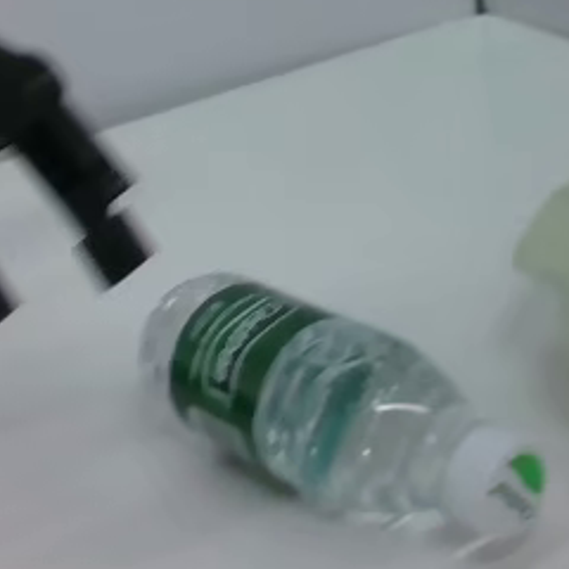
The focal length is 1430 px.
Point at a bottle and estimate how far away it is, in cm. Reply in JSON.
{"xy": [328, 404], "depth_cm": 48.1}
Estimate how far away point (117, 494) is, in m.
0.534
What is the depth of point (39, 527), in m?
0.523
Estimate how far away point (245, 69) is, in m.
0.984
